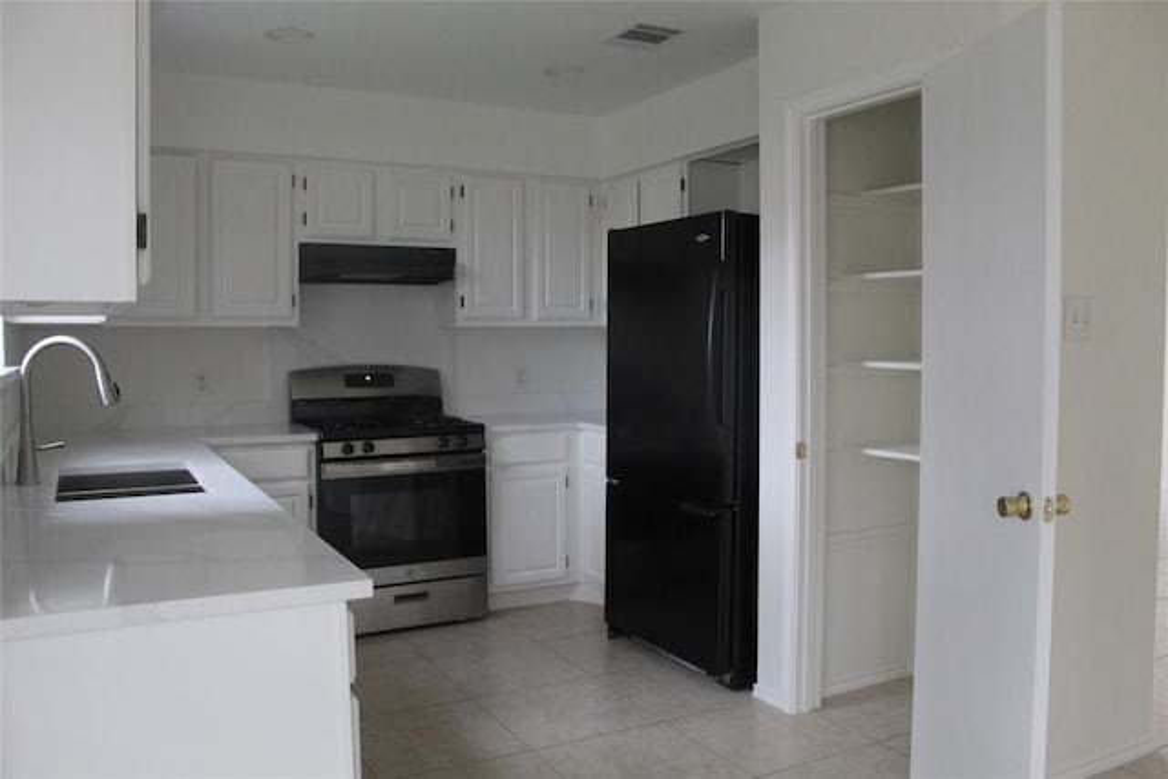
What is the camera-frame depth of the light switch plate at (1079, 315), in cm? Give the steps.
Edge pixels: (1077, 294), (1077, 341)
Physical span across the line of sight: about 12.6 cm
Span in pixels = 341 - 294 = 47 px
Focal length: about 1030 px
Depth = focal length * physical span / span in pixels = 1030 * 12.6 / 47 = 276.1 cm
